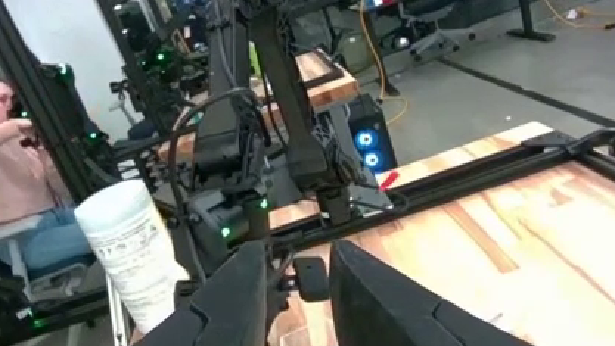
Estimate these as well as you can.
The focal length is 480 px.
1. Compute the depth of the surface at (208, 102) in camera coordinates.
A: 26.4 cm B: 50.5 cm
B
2. Note to self: check how much farther the surface at (488, 106) is from the camera than the surface at (311, 200).
A: 339.6 cm B: 227.1 cm
B
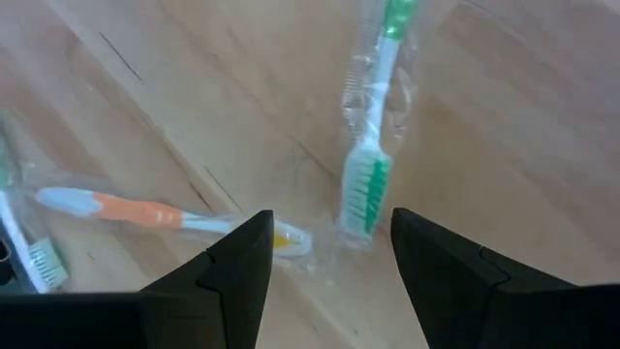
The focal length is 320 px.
3. Compute the depth of the surface at (452, 188) in camera coordinates.
A: 19.7 cm B: 10.4 cm C: 37.1 cm
B
4. Note to self: check how much farther the surface at (39, 177) is from the camera than the surface at (203, 221).
A: 4.5 cm B: 2.4 cm
A
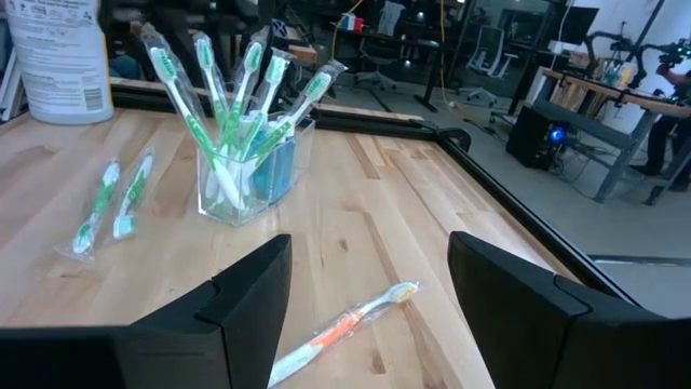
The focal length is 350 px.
5. Compute the depth of the surface at (21, 302) in camera coordinates.
A: 25.7 cm B: 51.0 cm
A
6. Note to self: check how much farther the surface at (550, 22) is from the camera than the surface at (511, 320).
A: 352.6 cm B: 662.9 cm C: 1246.3 cm
A
